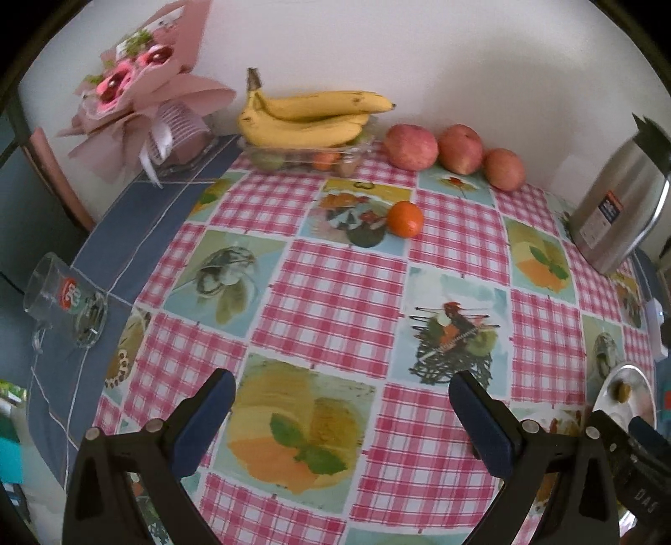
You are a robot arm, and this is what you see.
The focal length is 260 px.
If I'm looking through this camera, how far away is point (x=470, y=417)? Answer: approximately 3.3 in
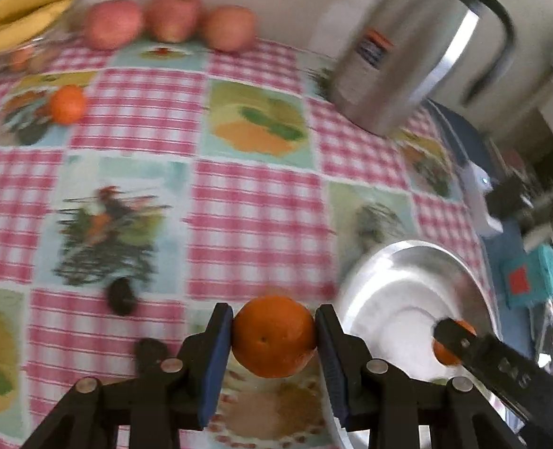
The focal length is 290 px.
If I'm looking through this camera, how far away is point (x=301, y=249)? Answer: approximately 9.6 in
